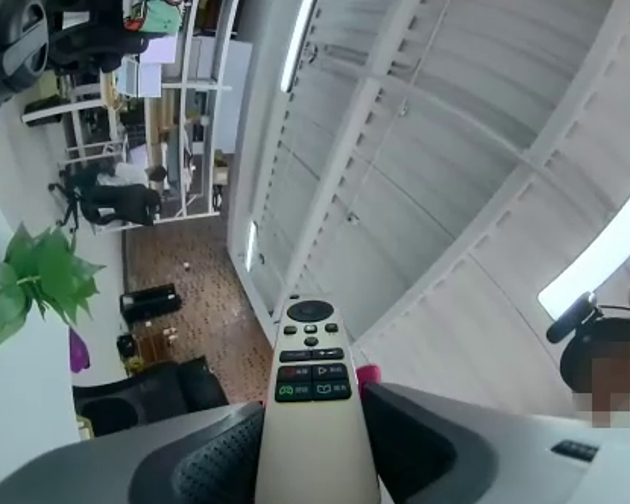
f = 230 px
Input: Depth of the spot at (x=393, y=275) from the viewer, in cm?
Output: 222.1 cm.
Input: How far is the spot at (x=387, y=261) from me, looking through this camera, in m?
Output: It's about 2.256 m away.
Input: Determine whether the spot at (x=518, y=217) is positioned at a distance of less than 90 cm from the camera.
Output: no
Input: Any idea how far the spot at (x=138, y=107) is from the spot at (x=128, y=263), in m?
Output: Best guess: 3.238 m.
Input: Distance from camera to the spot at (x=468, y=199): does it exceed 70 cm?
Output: yes
